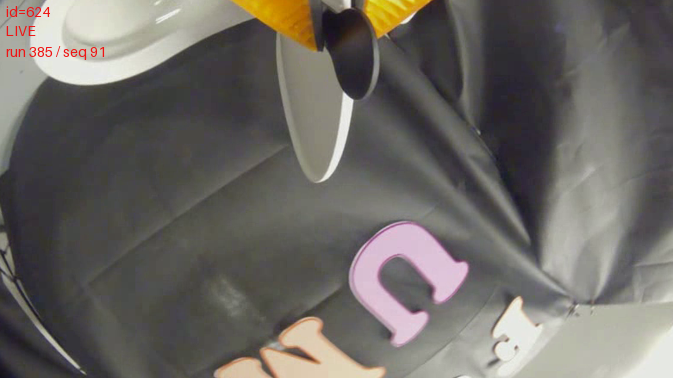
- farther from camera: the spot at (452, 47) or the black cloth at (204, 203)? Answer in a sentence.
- In terms of distance to the camera, between the spot at (452, 47) and the black cloth at (204, 203) the larger belongs to the black cloth at (204, 203).
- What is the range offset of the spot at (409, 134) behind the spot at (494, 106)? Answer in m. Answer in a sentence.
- The spot at (409, 134) is more remote from the camera than the spot at (494, 106) by 0.160 meters.
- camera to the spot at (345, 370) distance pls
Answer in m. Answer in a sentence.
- The spot at (345, 370) has a depth from the camera of 0.573 meters.
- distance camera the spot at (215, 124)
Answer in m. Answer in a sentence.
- The distance from the camera to the spot at (215, 124) comes out to 0.592 meters.
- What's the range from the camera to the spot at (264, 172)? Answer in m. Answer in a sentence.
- The image puts the spot at (264, 172) at a depth of 0.613 meters.
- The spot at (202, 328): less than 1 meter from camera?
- yes
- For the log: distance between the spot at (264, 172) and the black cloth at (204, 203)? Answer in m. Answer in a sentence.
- From the spot at (264, 172) to the black cloth at (204, 203) it is 0.160 meters.
